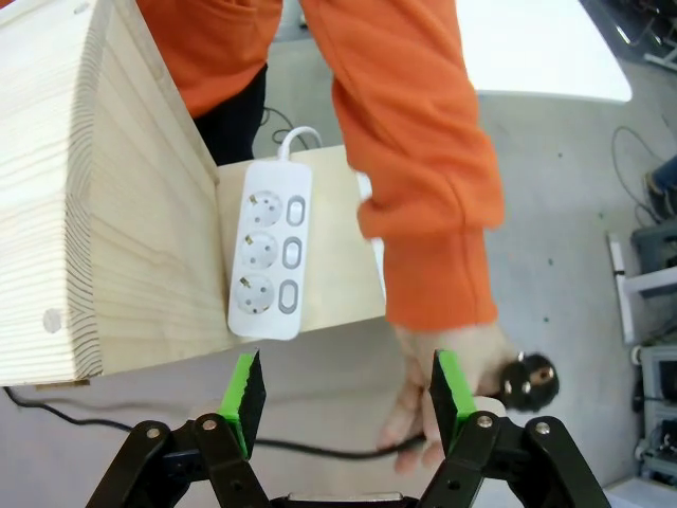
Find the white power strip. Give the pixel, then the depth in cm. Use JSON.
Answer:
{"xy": [268, 252], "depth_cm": 36.3}

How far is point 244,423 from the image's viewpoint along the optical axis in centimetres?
10.8

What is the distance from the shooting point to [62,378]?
3.80 inches

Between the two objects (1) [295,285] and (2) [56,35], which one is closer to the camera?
(2) [56,35]

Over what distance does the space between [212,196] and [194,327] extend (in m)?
0.186

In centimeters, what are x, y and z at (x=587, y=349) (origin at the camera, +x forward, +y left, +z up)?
(139.1, -107.7, -37.0)

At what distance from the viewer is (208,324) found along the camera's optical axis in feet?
0.916

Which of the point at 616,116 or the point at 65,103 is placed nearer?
the point at 65,103

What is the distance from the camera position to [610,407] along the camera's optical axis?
53.06 inches

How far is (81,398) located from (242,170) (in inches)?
14.18

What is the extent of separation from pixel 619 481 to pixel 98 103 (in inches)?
85.67

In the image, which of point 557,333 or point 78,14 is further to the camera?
point 557,333

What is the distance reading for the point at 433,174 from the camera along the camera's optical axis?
21.9 cm

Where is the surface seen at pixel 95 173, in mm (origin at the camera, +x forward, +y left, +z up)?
(131, 99, 37)

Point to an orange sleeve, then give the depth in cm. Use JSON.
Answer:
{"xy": [413, 138], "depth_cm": 21.9}

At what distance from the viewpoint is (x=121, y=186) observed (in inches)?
6.19

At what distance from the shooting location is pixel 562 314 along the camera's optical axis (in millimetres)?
1411

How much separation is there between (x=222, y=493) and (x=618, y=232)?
2.025m

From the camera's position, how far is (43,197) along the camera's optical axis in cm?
10.5
